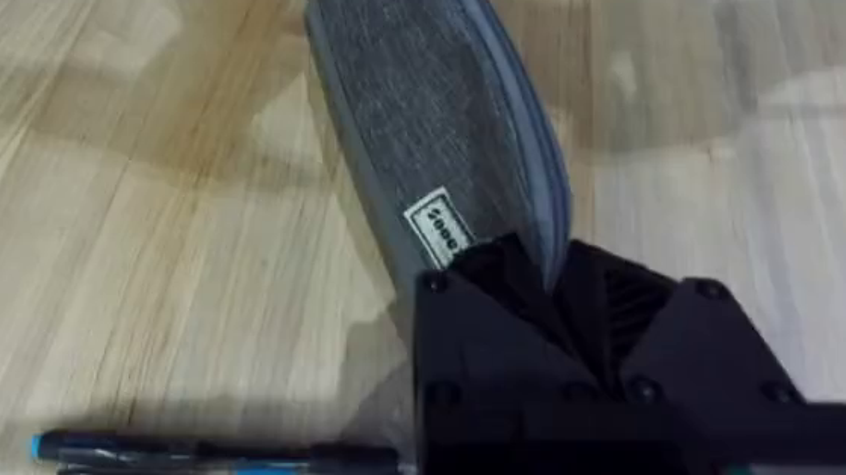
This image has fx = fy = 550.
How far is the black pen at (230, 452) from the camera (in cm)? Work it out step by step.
Physical size ≈ 12.7 cm
Edge pixels: (32, 452), (397, 452)
Size in pixels = 397 - 32 = 365 px
Depth = focal length × physical size / size in pixels = 550 × 12.7 / 365 = 19.1 cm
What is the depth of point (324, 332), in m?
0.235
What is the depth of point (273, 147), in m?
0.267
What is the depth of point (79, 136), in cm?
24.9
